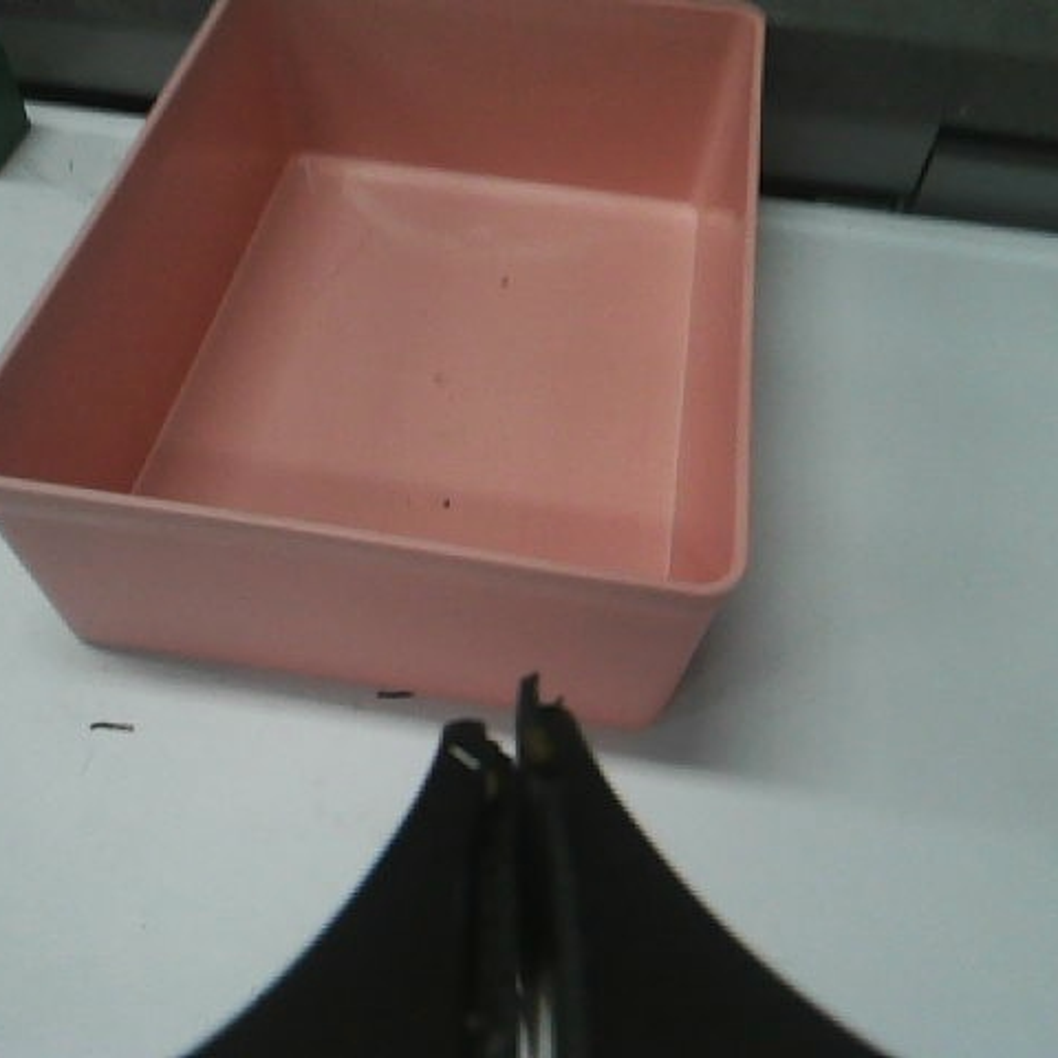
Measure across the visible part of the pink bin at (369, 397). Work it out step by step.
Physical size ≈ 23.9 cm
Edge pixels: (11, 343), (749, 366)
Apparent size = √((749 − 11)² + (366 − 343)²) = 738 px
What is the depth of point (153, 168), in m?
0.424
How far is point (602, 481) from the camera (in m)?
0.452
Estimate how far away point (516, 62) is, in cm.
51.6
